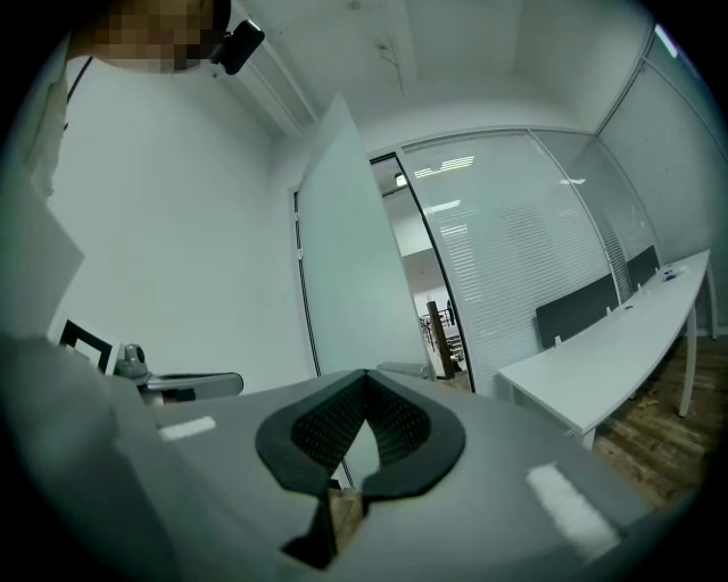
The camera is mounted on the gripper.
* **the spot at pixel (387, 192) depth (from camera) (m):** 1.065
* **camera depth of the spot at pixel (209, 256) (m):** 0.735
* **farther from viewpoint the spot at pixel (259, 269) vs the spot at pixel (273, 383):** spot at pixel (259, 269)
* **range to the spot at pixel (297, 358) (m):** 0.992
